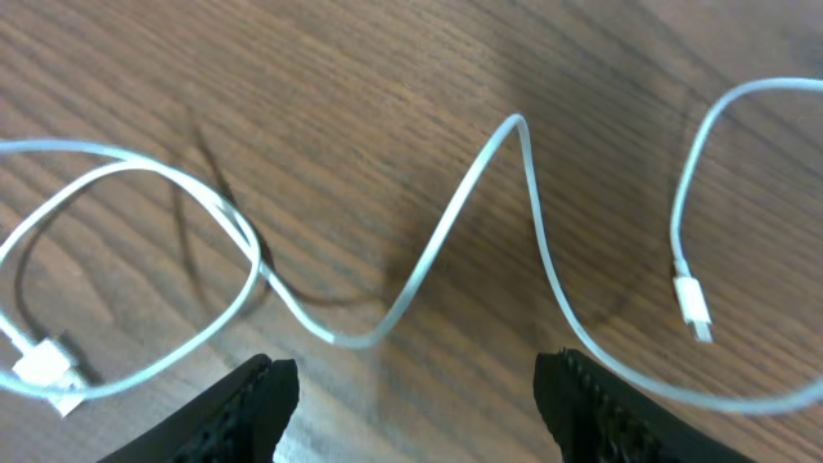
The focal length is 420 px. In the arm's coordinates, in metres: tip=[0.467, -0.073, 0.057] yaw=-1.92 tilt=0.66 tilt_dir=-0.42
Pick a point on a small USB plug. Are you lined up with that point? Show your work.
Small USB plug: at (44, 368)
Spot straight below the gripper: (402, 354)
Gap right in the picture ≈ -0.132 m
Gap up in the picture ≈ -0.006 m
Picture right, in the arm's axes = (cos(yaw), sin(yaw)) = (cos(-1.92), sin(-1.92)) = (-0.342, -0.940)
Picture up, in the arm's axes = (-sin(yaw), cos(yaw)) = (0.940, -0.342)
Move = gap right × picture right + gap up × picture up = -0.132 × (-0.342, -0.940) + (-0.006) × (0.940, -0.342) = (0.040, 0.126) m
Target = tip + move = (0.467, -0.073) + (0.040, 0.126) = (0.507, 0.053) m
Length of the move = √(0.040² + 0.126²) = 0.132 m
Lined up (within 0.02 m)? 0.132 ≥ 0.02, so no
